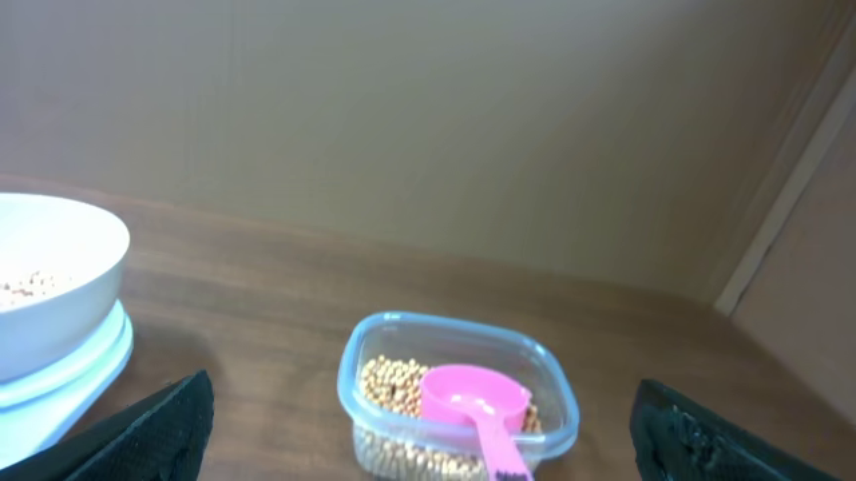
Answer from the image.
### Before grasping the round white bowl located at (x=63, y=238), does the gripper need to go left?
Yep.

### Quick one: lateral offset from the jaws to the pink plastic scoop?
Right: 0.035m.

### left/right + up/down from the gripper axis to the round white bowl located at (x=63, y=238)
Left: 0.285m, then down: 0.068m.

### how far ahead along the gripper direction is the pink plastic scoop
0.177m.

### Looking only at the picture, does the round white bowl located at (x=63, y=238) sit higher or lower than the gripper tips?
Higher.

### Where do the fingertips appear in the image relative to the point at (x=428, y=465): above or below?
Above.

